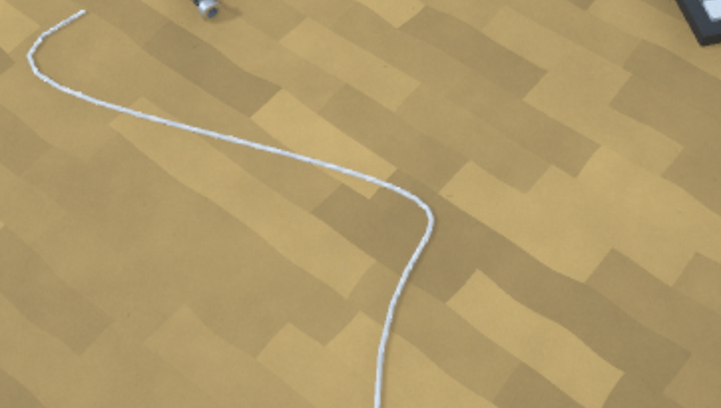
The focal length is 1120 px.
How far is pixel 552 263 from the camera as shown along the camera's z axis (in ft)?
2.116

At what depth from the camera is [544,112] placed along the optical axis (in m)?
0.704

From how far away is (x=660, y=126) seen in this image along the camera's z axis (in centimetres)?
69.4

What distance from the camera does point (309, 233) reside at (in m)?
0.663
